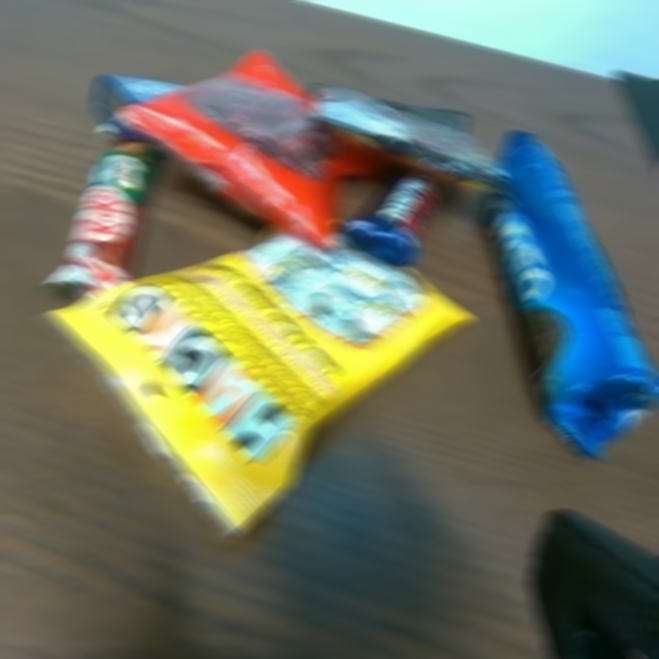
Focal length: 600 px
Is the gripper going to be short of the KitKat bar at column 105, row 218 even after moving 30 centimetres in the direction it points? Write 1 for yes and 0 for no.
0
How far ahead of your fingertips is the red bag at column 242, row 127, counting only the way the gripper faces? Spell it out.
twenty-three centimetres
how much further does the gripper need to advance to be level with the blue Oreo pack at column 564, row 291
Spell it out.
eighteen centimetres
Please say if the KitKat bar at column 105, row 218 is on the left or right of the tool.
left
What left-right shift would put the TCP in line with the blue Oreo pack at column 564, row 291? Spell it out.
right: fourteen centimetres
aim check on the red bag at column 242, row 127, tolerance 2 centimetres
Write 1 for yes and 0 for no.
0
